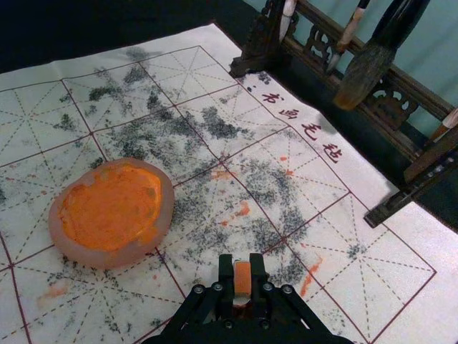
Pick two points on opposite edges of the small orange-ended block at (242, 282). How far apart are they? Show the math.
Real span ≈ 1.7 cm
Endpoints: (242, 261), (242, 297)
Span in the image = 297 − 261 = 36 px
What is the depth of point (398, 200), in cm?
25.3
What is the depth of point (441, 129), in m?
0.23
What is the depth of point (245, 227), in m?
0.25
